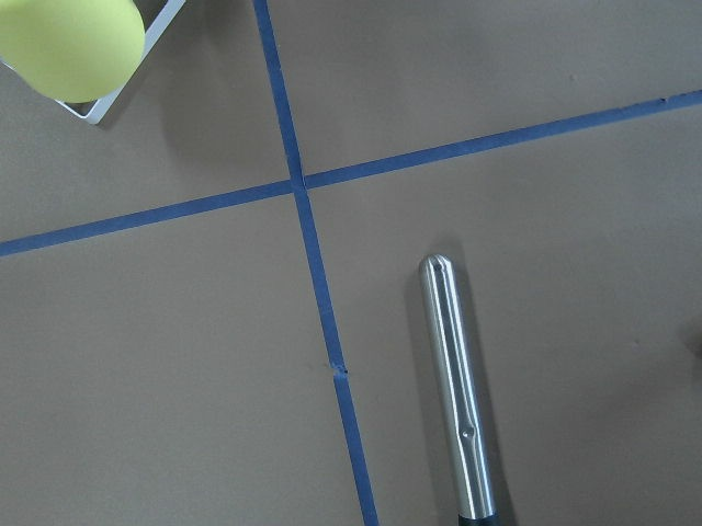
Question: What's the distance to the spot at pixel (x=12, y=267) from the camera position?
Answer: Somewhere near 0.37 meters.

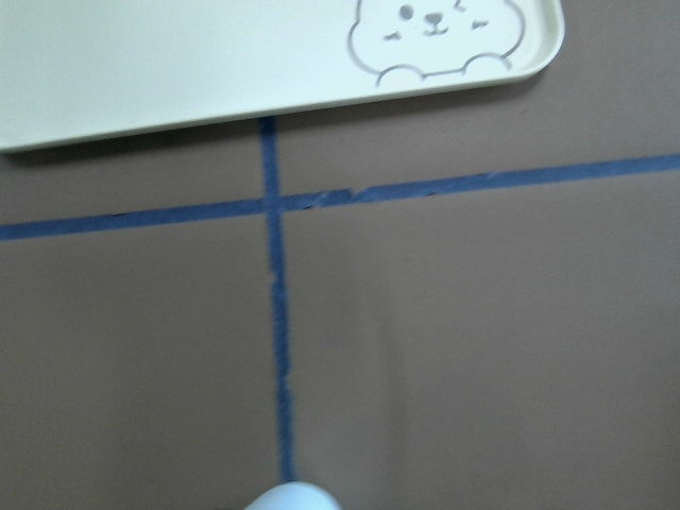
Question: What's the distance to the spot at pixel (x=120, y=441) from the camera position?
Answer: Somewhere near 0.28 meters.

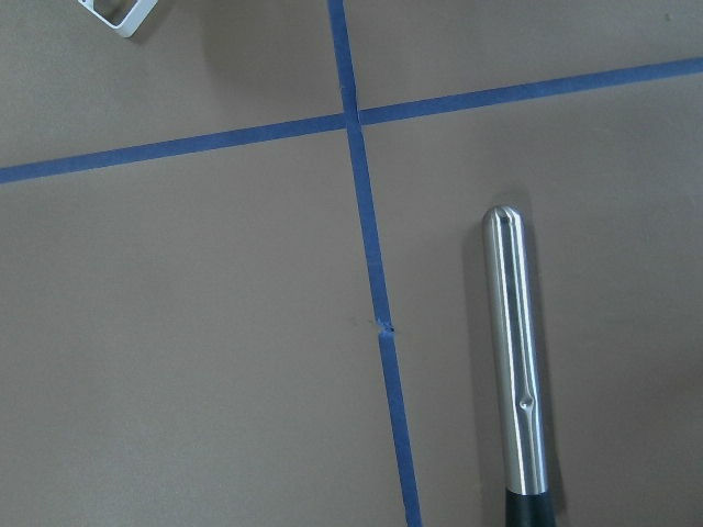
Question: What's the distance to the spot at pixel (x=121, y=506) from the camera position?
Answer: Somewhere near 0.34 meters.

